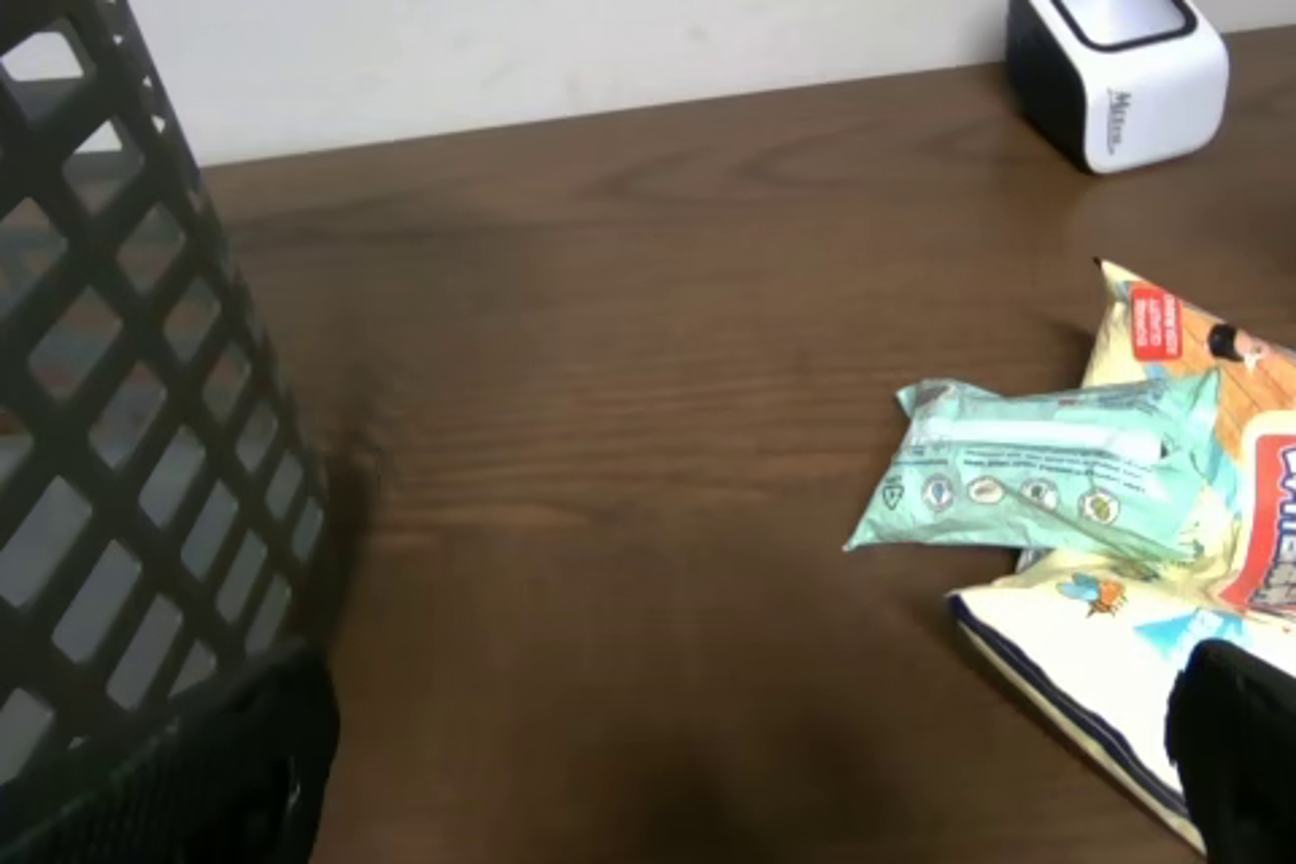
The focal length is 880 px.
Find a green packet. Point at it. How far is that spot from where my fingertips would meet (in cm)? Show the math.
Where the fingertips would meet: at (737, 690), depth ≈ 9.5 cm
Green packet: at (1059, 471), depth ≈ 28.4 cm
Forward = object depth − fingertip depth = 28.4 − 9.5 = 18.9 cm
Right of the fingertips ≈ 10.2 cm
Down from the fingertips ≈ -0.4 cm
Distance = √(forward² + right² + down²) = √(18.9² + 10.2² + (-0.4)²) = 21.5 cm
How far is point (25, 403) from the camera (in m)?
0.17
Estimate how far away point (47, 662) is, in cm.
17.7
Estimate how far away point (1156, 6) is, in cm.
47.7
